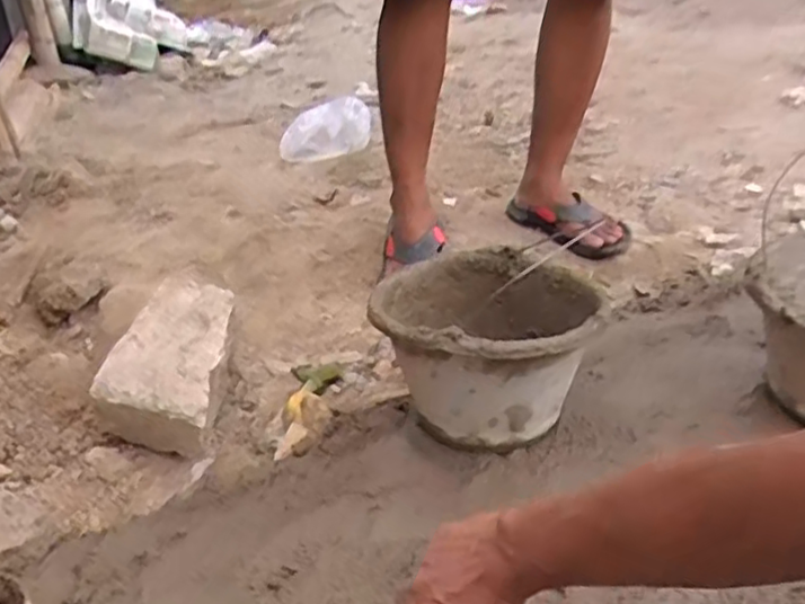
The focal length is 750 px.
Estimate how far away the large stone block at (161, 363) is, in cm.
90.2
